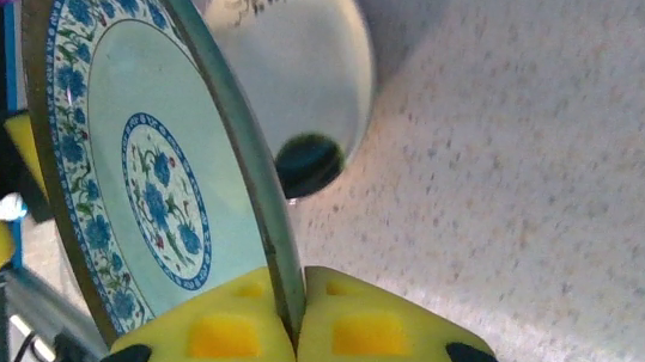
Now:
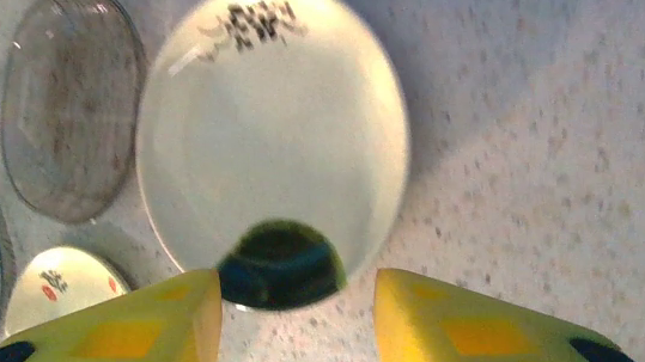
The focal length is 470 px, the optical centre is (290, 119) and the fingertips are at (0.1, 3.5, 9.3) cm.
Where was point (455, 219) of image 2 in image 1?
[420, 104]
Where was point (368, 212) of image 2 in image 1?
[357, 111]
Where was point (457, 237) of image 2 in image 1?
[423, 118]
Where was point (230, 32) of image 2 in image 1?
[247, 1]
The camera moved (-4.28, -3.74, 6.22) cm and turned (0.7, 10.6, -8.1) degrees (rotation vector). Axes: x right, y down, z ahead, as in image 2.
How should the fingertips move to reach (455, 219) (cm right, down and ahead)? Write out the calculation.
Same point in image 1: (420, 104)
Lens distortion: small
With the camera's turn undone = (420, 104) rotated by (-0.7, -10.6, 8.1) degrees = (331, 122)
Disparity in x = 331 - 455 = -124 px
Pixels from centre = 331 - 290 = 41 px
Depth = (focal length * move right - pixels from centre * move ahead) / disparity = (470 * (-4.28) - 41 * 6.22) / (-124) = (-2011.6 - 255.02) / (-124) = -2266.62 / (-124) = 18.3 cm
Right of the camera = (x - centre x) * depth / focal length = (455 - 290) * 18.3 / 470 = 6.4 cm
Down from the camera = (y - centre y) * depth / focal length = (219 - 119) * 18.3 / 470 = 3.9 cm
Offset = (right, down, depth) - fingertips = (6.4, 3.9, 18.3) - (0.1, 3.5, 9.3) = (6.3, 0.4, 9.0) cm
Between the fingers? no
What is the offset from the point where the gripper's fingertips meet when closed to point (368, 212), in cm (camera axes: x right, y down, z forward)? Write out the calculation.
Same point in image 1: (357, 111)
Lens distortion: small
With the camera's turn undone = (357, 111) rotated by (-0.7, -10.6, 8.1) degrees = (270, 120)
Disparity in x = 270 - 368 = -98 px
Pixels from centre = 270 - 290 = -20 px
Depth = (focal length * move right - pixels from centre * move ahead) / disparity = (470 * (-4.28) - (-20) * 6.22) / (-98) = (-2011.6 - (-124.4)) / (-98) = -1887.2 / (-98) = 19.3 cm
Right of the camera = (x - centre x) * depth / focal length = (368 - 290) * 19.3 / 470 = 3.2 cm
Down from the camera = (y - centre y) * depth / focal length = (212 - 119) * 19.3 / 470 = 3.8 cm
Offset = (right, down, depth) - fingertips = (3.2, 3.8, 19.3) - (0.1, 3.5, 9.3) = (3.1, 0.3, 10.0) cm
Between the fingers? no
